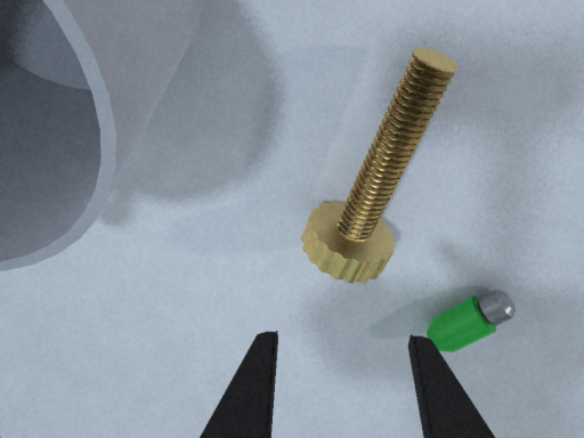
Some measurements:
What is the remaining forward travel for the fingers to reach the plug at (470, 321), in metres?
Estimated 0.088 m.
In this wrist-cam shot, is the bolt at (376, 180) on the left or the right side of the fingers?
right
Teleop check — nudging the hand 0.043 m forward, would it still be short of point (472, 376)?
Yep.
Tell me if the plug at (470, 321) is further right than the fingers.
Yep.
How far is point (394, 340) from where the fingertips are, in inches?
approx 6.8 in
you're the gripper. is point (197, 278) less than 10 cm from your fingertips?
Nope.
